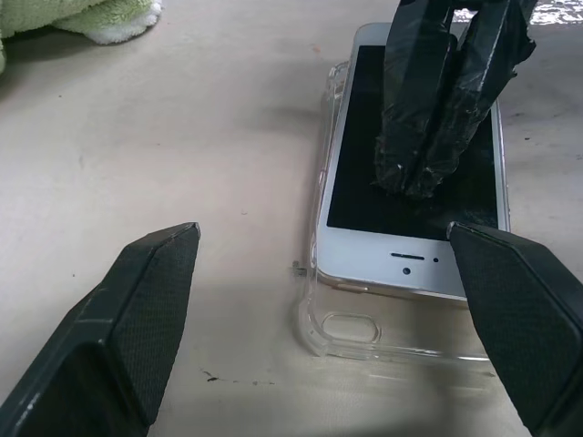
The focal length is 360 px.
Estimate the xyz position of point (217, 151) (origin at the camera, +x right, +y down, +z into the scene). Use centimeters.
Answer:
(-3.0, -2.8, 14.5)

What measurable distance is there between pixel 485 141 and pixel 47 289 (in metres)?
0.15

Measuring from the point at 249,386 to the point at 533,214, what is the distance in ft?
0.36

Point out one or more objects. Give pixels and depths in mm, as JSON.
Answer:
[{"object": "phone", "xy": [411, 238], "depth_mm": 107}, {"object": "case", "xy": [340, 327], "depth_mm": 104}]

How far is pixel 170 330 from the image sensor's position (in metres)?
0.08

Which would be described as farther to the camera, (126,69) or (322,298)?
(126,69)

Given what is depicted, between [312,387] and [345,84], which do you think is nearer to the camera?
[312,387]

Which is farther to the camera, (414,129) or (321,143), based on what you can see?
(321,143)

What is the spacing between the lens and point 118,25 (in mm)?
185

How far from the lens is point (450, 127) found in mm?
95

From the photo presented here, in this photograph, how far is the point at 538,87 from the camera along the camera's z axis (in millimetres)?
157

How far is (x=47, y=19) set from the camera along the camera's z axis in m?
0.17

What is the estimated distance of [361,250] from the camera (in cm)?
10.8

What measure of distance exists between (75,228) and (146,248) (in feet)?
0.23

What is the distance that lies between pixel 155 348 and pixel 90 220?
77mm

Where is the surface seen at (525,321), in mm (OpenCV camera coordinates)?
(44, 19, 67)

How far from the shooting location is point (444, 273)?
0.10 meters

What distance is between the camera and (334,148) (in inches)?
5.04
